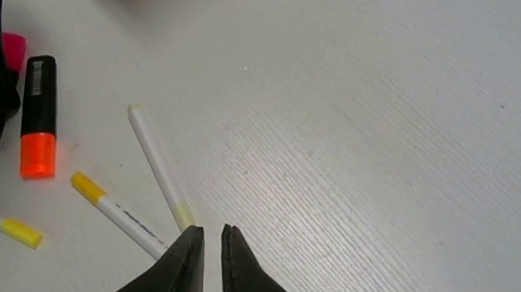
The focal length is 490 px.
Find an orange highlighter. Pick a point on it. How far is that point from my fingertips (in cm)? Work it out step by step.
Where the fingertips would meet: pixel (213, 238), depth ≈ 14.9 cm
Orange highlighter: pixel (39, 110), depth ≈ 39.1 cm
Forward = object depth − fingertip depth = 39.1 − 14.9 = 24.2 cm
Right of the fingertips ≈ -14.9 cm
Down from the fingertips ≈ -7.5 cm
Total distance = √(forward² + right² + down²) = √(24.2² + (-14.9)² + (-7.5)²) = 29.4 cm
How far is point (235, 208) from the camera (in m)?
0.376
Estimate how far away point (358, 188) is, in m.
0.377
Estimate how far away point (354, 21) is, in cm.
41.9
